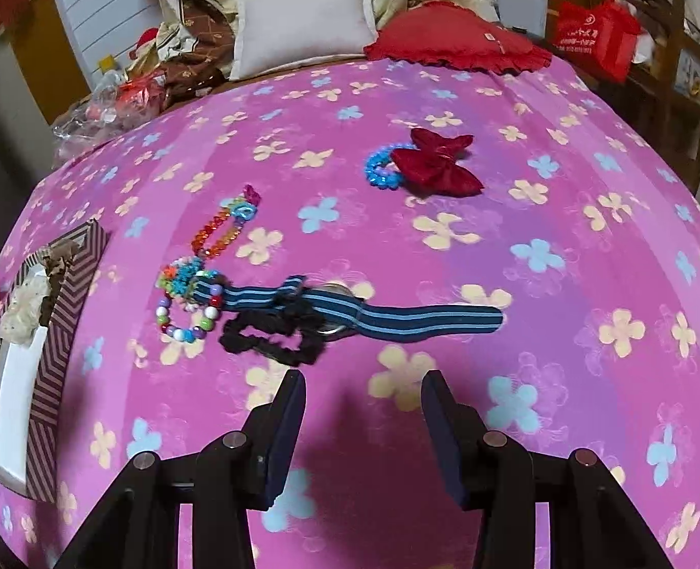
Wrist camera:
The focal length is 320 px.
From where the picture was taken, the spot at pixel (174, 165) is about 0.386 meters away.
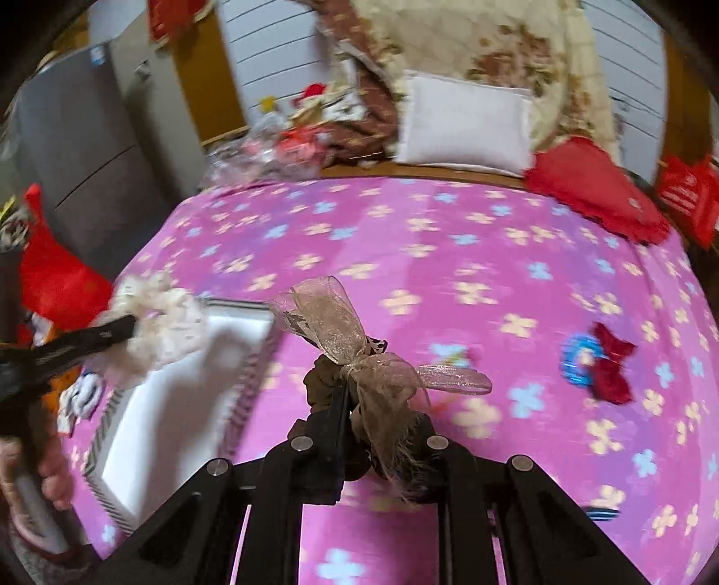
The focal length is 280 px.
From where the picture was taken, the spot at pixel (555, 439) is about 0.200 meters away.
